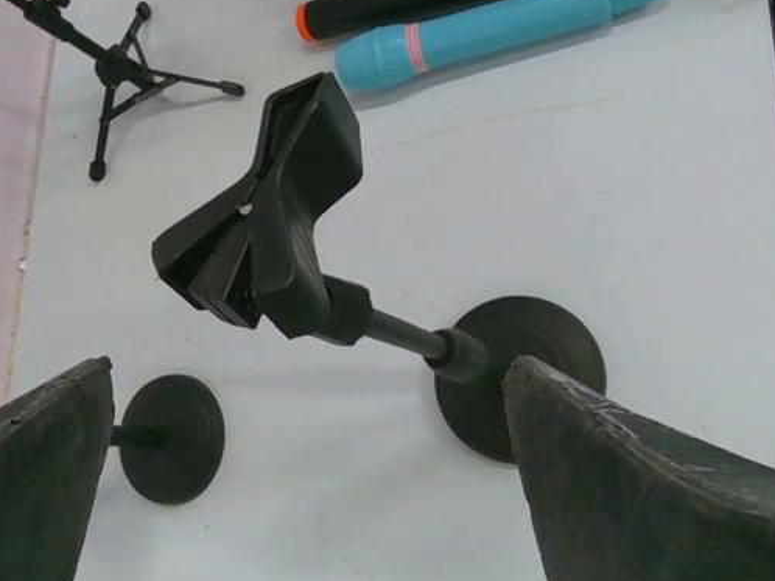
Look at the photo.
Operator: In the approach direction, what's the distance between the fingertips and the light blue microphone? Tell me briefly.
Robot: Something like 38.0 cm.
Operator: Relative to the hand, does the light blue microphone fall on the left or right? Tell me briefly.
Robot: Easy: right.
